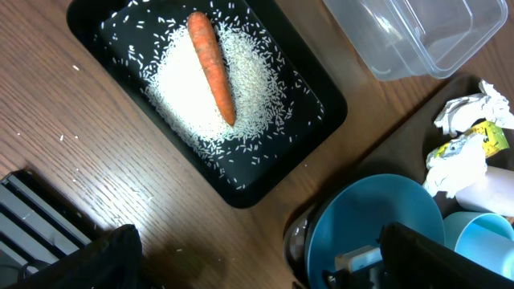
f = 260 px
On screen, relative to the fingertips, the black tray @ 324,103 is higher.
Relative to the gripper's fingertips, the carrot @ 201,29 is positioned 6.2 centimeters to the left, 6.1 centimeters up and 23.6 centimeters forward.
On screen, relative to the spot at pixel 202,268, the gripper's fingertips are higher.
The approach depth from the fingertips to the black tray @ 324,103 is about 26.0 centimeters.
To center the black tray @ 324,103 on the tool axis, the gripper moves 8.5 centimeters to the right and 3.0 centimeters down.
